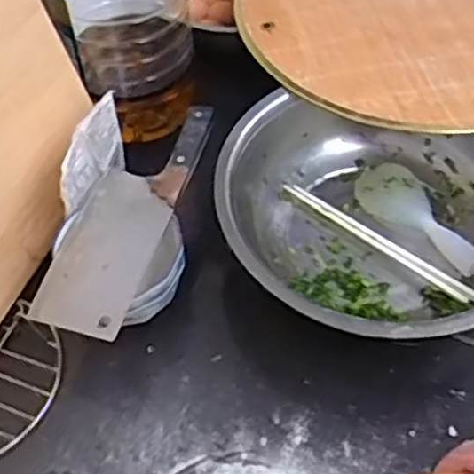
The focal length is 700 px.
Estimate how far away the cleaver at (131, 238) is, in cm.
72.1
